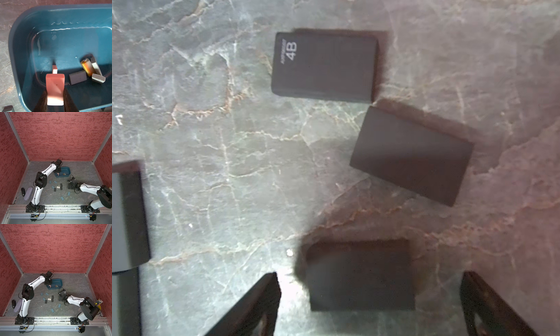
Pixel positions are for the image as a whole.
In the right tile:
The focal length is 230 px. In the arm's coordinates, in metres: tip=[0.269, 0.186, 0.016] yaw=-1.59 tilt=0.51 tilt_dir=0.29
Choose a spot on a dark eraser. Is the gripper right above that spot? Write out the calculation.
Dark eraser: at (359, 276)
Where the gripper would land: (371, 288)
Offset right in the image ≈ -0.004 m
Offset up in the image ≈ 0.005 m
Image right, in the arm's axes = (cos(yaw), sin(yaw)) = (cos(-1.59), sin(-1.59)) = (-0.019, -1.000)
Image up, in the arm's axes = (-sin(yaw), cos(yaw)) = (1.000, -0.019)
Move = offset right × image right + offset up × image up = -0.004 × (-0.019, -1.000) + 0.005 × (1.000, -0.019) = (0.005, 0.004) m
Goal = tip + move = (0.269, 0.186) + (0.005, 0.004) = (0.274, 0.190) m
Distance to move = √(0.005² + 0.004²) = 0.006 m
Lined up (within 0.02 m)? 0.006 < 0.02, so yes
